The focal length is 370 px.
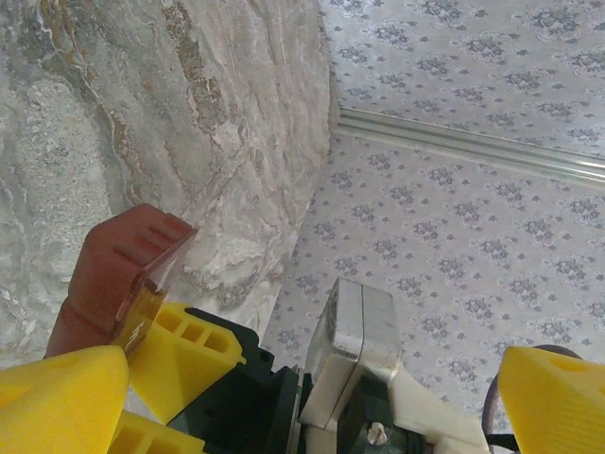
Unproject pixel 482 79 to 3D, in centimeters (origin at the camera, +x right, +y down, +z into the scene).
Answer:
(27.0, -22.7, 56.6)

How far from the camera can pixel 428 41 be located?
20.66 inches

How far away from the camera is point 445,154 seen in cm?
75.7

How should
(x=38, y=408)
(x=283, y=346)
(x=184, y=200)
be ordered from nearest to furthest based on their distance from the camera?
(x=38, y=408)
(x=184, y=200)
(x=283, y=346)

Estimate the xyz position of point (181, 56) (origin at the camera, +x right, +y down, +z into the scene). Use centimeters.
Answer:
(-9.9, -13.6, 29.2)

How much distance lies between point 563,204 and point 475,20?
1.352 ft

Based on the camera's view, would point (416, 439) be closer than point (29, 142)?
Yes

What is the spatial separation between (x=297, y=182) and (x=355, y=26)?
0.252 m

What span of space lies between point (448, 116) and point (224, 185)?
0.485m

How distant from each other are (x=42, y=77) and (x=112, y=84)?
0.154 ft

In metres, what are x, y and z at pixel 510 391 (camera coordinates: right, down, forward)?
(0.049, 0.039, 0.088)

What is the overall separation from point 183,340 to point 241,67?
30.1 cm

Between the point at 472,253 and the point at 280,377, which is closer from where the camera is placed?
the point at 280,377

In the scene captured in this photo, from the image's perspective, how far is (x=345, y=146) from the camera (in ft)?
2.656

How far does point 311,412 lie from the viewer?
0.122m

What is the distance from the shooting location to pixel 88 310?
111mm

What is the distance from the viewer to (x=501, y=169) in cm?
72.6

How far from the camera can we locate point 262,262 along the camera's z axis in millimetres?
575

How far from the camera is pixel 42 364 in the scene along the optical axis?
7.4 cm

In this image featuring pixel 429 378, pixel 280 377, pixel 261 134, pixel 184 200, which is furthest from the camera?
pixel 429 378

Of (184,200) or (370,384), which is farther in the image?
(184,200)

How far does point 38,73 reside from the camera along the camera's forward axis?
19.6 centimetres

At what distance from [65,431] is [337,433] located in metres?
0.075
